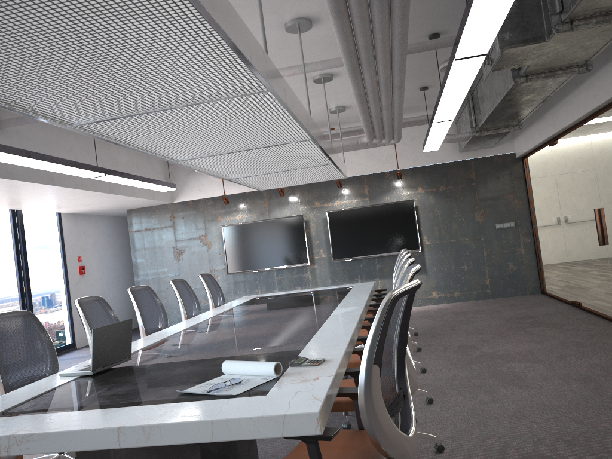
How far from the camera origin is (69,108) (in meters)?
3.03

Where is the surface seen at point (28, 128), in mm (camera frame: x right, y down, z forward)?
(-3394, -1231, 6480)

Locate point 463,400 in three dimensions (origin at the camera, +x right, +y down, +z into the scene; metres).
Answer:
(1.23, 1.34, 4.16)

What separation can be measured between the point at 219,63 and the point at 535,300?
24.8 feet

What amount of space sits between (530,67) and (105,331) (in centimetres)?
408

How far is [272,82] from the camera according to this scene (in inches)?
123

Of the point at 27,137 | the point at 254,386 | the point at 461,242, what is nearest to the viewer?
the point at 254,386

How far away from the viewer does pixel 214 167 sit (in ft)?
18.4

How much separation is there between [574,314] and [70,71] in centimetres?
685

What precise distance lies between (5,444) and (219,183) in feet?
27.4

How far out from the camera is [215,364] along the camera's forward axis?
3.06 meters

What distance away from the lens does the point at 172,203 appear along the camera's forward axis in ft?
34.4

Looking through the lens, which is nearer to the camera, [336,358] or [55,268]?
[336,358]

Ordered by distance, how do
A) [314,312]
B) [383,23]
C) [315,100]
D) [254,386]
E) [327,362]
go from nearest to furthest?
1. [254,386]
2. [327,362]
3. [383,23]
4. [314,312]
5. [315,100]

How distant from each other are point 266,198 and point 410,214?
8.97 ft

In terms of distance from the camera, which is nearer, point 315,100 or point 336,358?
point 336,358

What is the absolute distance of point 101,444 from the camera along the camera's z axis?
2.09 metres

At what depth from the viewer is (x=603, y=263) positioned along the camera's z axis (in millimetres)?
6384

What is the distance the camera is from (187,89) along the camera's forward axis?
2975 millimetres

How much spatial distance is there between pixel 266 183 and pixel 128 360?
439 cm

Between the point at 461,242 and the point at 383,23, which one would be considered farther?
the point at 461,242

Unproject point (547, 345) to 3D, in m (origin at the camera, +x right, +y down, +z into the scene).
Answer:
(2.55, 1.22, 5.59)

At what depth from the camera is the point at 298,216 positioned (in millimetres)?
9926
